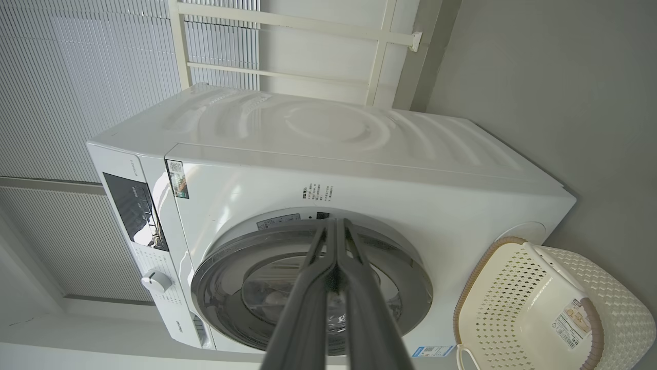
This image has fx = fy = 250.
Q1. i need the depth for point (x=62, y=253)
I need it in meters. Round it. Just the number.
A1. 1.59

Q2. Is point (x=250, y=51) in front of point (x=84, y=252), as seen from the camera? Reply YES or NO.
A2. YES

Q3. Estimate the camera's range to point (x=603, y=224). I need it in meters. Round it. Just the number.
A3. 0.39

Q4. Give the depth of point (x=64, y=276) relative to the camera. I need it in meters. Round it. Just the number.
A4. 1.71

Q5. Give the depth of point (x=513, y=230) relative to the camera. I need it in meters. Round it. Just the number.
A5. 0.45

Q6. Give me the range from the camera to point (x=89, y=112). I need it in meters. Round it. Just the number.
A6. 1.17

